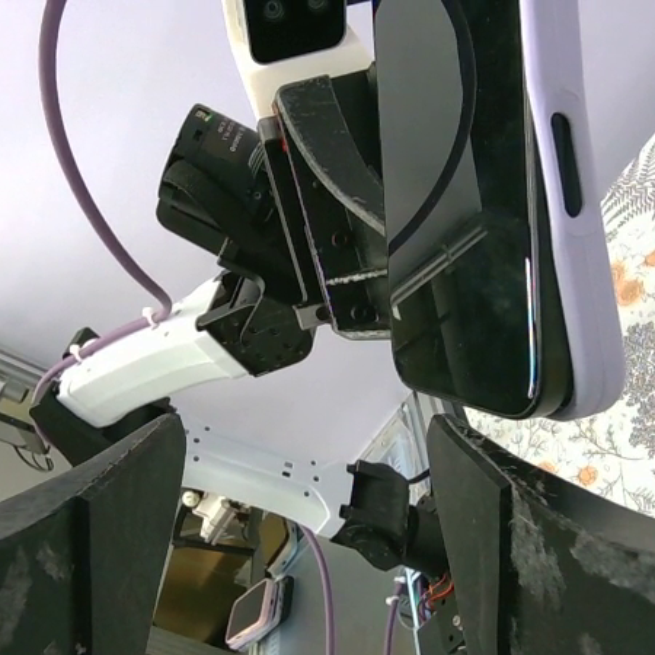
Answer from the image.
How far ahead along the tool axis is the phone case at 553,66 from the TCP (metres)?
=> 0.027 m
Figure out whether the black phone at 479,335 lies left or right of the hand.
=> right
The phone case at 553,66, left or right of the fingertips, and how much (metres)?
=> 0.047 m right
What's the approach distance from the fingertips to the black phone at 479,335 (metres)?
=> 0.006 m
